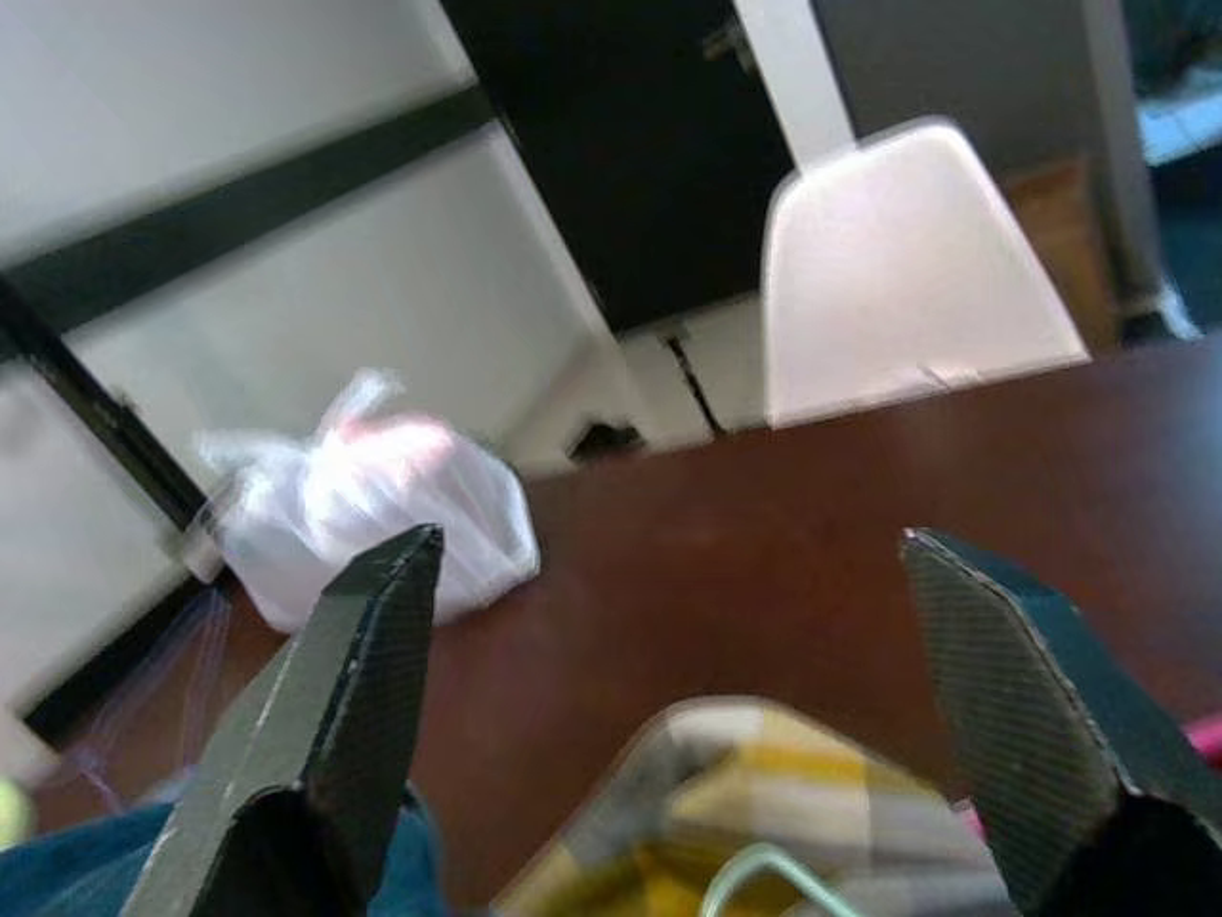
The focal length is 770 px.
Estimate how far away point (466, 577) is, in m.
0.520
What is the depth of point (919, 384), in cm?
98.7
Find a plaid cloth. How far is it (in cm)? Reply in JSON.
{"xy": [722, 774], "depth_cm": 24.3}
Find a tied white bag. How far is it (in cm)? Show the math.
Position in the image: (325, 497)
Edge pixels: (229, 566), (497, 459)
Size in the image = sqrt((497 - 229)^2 + (566 - 459)^2) = 289 px
Real size ≈ 20.1 cm
Depth = focal length * real size / size in the image = 770 * 20.1 / 289 = 53.6 cm
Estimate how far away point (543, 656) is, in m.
0.435
